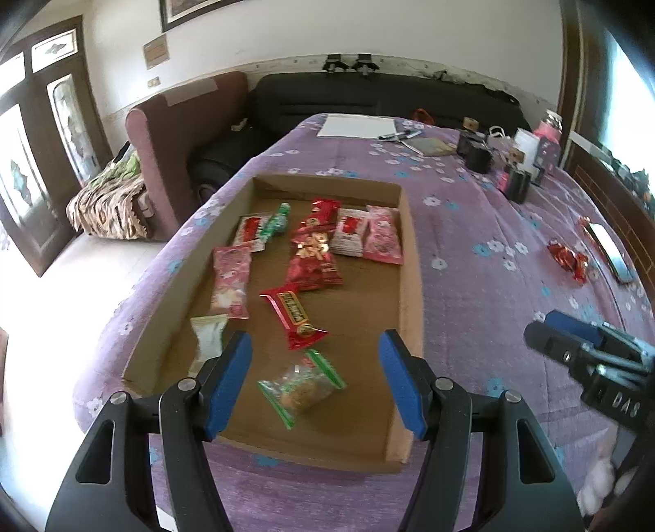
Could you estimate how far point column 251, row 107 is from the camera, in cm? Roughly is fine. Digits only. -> 140
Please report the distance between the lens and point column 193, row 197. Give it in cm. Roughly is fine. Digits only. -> 132
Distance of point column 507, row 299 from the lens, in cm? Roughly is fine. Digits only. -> 21
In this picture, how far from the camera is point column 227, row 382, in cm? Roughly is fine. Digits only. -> 8
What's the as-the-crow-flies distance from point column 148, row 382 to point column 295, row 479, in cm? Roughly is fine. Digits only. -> 14
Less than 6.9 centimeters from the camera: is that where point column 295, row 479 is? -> No.
